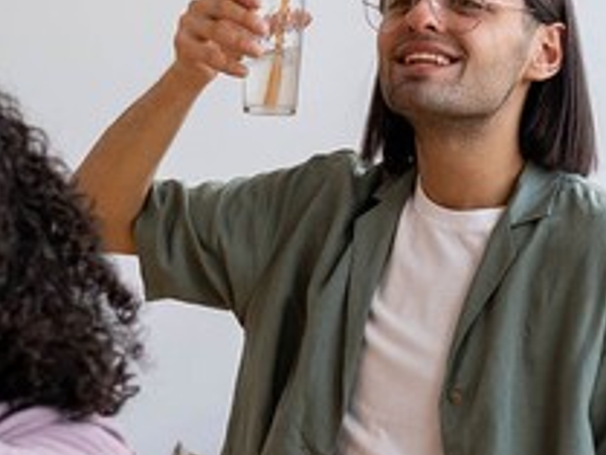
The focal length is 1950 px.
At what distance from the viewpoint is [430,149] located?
6.95 feet

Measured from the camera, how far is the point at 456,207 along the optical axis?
2.11 meters

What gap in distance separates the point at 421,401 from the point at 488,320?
0.11 m

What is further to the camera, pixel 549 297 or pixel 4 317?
pixel 549 297

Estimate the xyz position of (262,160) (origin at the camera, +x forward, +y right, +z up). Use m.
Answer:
(3.58, -0.07, 0.12)

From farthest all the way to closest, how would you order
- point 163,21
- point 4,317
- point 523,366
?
point 163,21 → point 523,366 → point 4,317

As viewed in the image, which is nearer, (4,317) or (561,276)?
(4,317)

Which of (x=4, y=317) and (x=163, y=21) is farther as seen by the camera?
(x=163, y=21)

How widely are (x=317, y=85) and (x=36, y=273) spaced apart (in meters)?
2.32

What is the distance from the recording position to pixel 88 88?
11.6ft

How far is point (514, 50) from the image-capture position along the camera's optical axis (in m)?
2.13

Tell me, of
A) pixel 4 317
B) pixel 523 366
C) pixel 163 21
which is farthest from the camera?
pixel 163 21

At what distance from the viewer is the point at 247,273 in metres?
2.15

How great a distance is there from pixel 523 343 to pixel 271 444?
0.91ft

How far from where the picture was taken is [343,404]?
2012mm

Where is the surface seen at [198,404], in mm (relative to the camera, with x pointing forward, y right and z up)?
(3639, -195, -330)

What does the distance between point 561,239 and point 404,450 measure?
10.8 inches

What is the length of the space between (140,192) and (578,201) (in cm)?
48

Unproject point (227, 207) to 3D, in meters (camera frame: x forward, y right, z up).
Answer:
(2.16, -0.08, 0.02)

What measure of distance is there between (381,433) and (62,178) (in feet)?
2.29

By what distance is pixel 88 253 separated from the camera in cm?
138

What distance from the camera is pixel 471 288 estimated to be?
2033 mm

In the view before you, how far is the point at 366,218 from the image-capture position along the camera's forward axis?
212 centimetres
